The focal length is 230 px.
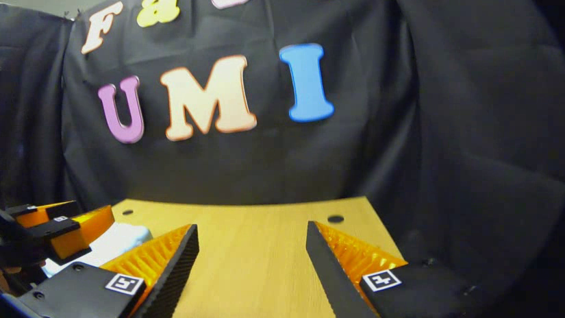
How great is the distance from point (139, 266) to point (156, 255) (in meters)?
0.02

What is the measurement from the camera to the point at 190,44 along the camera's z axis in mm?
721

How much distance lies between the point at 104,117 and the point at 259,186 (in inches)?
32.19

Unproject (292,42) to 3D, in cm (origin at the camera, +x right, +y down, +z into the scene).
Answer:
(5.1, -49.8, 72.6)

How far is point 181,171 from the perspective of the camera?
847 mm

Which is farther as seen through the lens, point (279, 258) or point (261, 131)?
point (261, 131)

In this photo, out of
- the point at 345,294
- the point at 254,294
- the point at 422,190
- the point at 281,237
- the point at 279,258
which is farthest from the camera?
the point at 422,190

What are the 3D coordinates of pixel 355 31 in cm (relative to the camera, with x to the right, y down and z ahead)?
(31.5, -55.7, 70.1)

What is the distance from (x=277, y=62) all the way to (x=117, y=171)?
36.39 inches

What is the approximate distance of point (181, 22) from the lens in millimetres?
695

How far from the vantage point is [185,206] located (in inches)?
34.10

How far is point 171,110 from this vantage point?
0.78m

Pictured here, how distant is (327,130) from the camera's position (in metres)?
0.80

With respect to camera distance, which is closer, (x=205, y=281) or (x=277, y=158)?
(x=205, y=281)

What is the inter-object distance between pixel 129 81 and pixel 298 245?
96.2 centimetres

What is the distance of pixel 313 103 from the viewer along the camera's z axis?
2.551 feet

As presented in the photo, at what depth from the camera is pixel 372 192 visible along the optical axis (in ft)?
2.86
